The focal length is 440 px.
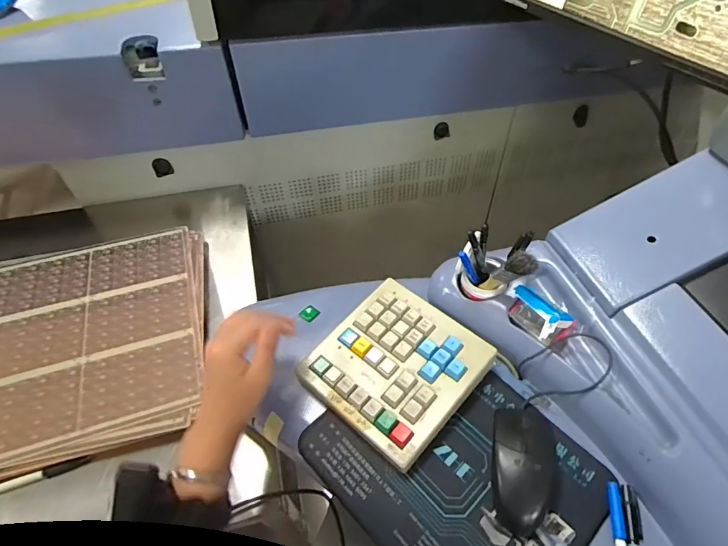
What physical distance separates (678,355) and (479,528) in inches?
10.13

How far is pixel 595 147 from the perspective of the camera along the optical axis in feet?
3.312

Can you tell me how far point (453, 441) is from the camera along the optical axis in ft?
1.457

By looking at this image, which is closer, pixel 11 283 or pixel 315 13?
pixel 11 283

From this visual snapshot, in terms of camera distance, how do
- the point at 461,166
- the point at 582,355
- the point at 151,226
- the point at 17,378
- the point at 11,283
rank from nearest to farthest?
1. the point at 582,355
2. the point at 17,378
3. the point at 11,283
4. the point at 151,226
5. the point at 461,166

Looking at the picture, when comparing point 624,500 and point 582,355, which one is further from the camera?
point 582,355

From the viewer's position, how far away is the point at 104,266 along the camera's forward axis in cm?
73.0

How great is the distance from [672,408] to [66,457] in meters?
0.665

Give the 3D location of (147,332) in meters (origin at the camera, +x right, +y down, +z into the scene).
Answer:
(-0.306, 0.084, 0.654)

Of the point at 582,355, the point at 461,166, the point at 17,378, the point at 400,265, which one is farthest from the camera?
the point at 400,265

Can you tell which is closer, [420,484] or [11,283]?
[420,484]

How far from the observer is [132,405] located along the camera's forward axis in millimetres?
583

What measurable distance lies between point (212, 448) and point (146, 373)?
0.250 m

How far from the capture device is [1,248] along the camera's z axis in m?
0.833

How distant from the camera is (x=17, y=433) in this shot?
56.6 centimetres

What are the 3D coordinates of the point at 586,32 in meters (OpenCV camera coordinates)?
(0.315, -0.340, 0.604)

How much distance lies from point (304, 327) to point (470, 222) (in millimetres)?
720

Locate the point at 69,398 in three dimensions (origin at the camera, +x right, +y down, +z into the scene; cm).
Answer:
(-37.1, 15.8, 58.8)

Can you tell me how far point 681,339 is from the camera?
0.420 m

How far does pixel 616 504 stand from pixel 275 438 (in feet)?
1.126

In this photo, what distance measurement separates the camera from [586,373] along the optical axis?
0.446 metres

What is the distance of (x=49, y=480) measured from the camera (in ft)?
1.802

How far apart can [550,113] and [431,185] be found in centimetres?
30.1
